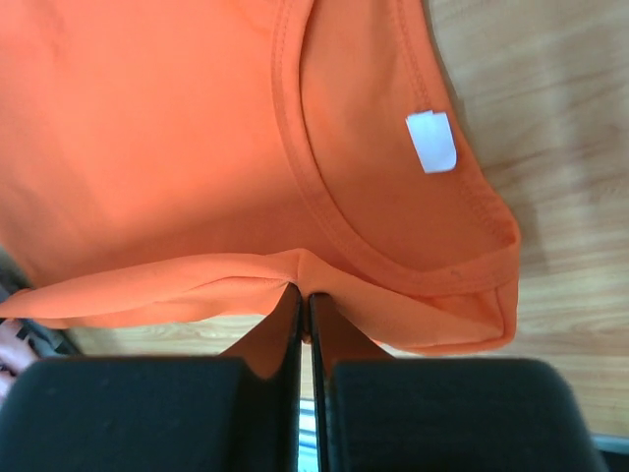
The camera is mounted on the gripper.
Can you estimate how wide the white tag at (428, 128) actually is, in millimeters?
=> 16 mm
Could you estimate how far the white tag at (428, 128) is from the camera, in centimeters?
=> 16.5 cm
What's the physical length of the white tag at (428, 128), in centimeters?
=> 2.7 cm
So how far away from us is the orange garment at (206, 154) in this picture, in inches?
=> 9.4 in
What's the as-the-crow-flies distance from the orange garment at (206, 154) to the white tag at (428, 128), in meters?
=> 0.137 m
